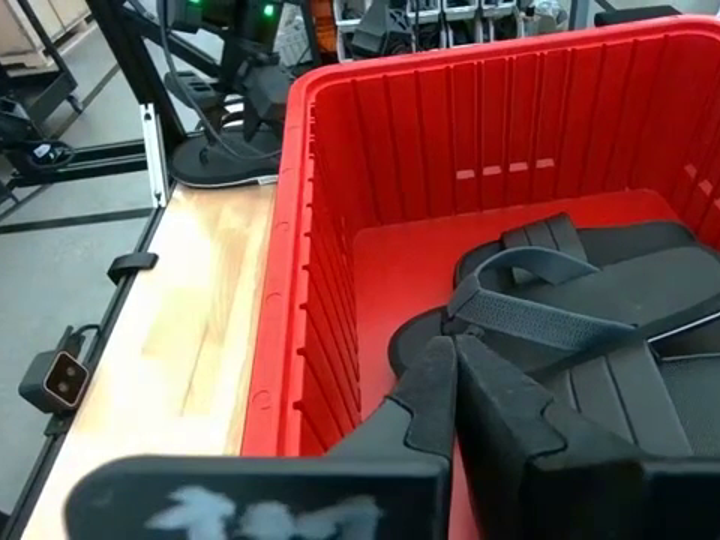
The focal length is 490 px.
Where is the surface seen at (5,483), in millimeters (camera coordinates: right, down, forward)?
(-992, 601, 1441)

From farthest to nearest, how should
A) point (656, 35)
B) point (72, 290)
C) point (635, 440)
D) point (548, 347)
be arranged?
point (72, 290)
point (656, 35)
point (548, 347)
point (635, 440)

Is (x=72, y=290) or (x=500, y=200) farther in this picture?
(x=72, y=290)

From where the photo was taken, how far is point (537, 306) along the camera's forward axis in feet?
1.160

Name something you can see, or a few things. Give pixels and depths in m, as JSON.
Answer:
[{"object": "slides", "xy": [599, 300], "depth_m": 0.377}]

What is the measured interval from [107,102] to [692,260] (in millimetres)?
3559

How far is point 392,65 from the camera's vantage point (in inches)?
18.89

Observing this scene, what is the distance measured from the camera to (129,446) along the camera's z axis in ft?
1.529

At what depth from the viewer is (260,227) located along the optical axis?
26.33 inches

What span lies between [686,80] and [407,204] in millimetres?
328

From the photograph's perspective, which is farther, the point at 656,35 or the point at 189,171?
the point at 189,171

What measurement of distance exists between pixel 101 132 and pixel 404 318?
2979 millimetres

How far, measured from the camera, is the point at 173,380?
1.680ft

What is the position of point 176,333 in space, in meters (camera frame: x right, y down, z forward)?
(-0.202, 0.071, 0.557)

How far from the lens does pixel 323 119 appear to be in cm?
47.8

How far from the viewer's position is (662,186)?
0.559 m

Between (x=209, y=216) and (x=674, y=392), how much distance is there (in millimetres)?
602

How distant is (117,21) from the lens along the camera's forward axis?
66.0cm
